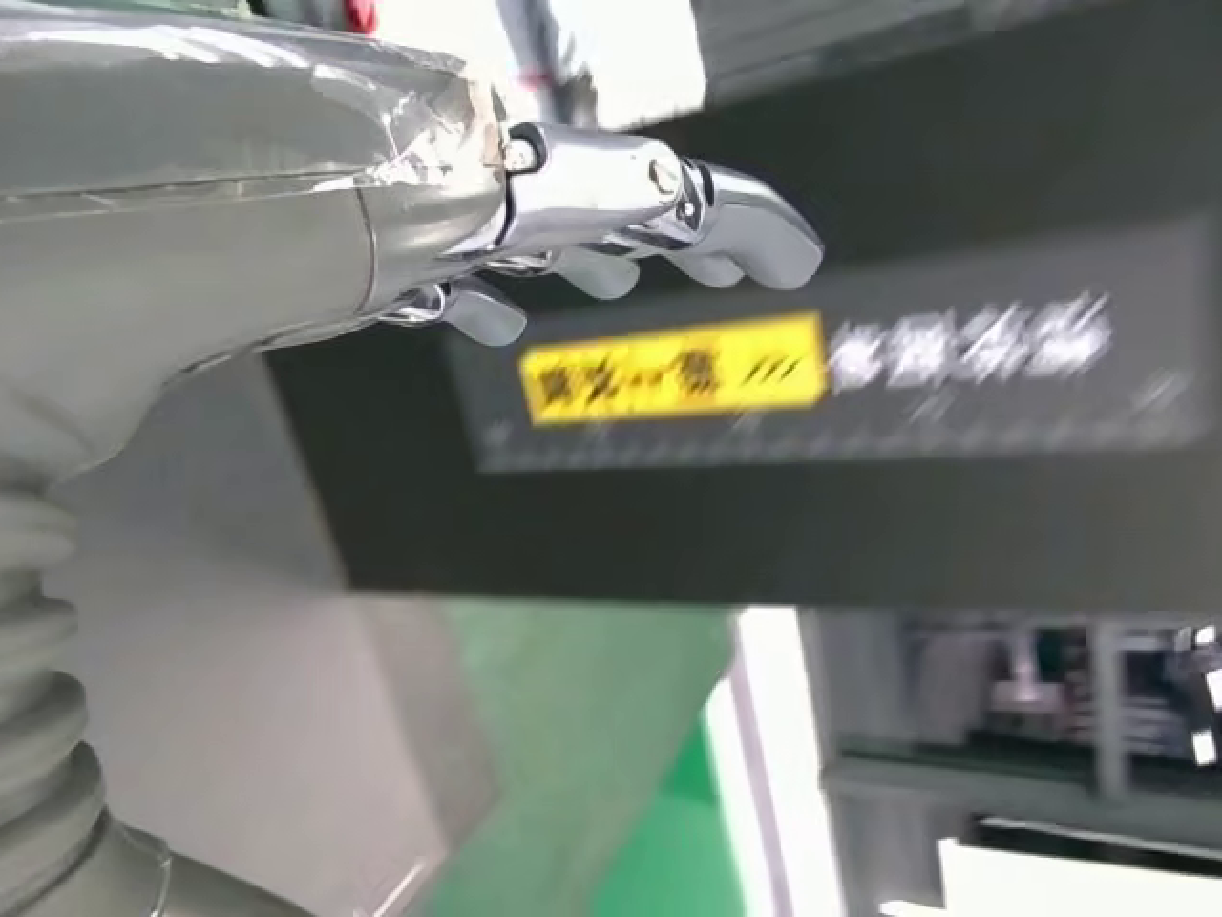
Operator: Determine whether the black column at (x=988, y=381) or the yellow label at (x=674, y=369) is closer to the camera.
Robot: the black column
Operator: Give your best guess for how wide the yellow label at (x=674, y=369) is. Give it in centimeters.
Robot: 2.5 cm
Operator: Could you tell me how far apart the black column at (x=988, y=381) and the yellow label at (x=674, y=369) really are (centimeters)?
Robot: 8.3 cm
